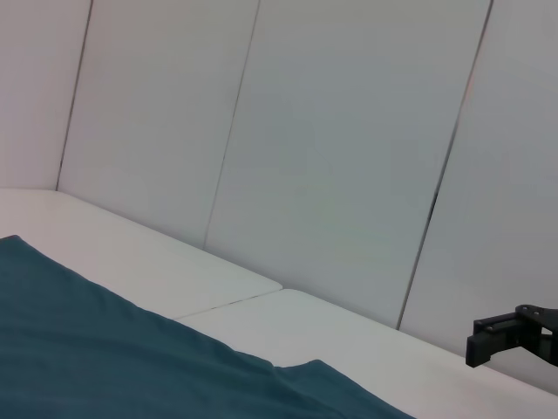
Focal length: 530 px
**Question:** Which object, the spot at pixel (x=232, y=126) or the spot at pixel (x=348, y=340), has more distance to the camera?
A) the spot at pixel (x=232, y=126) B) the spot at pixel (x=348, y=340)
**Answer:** A

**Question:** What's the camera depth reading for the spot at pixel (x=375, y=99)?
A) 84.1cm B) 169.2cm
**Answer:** A

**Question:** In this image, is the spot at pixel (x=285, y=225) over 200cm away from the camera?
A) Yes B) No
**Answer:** B

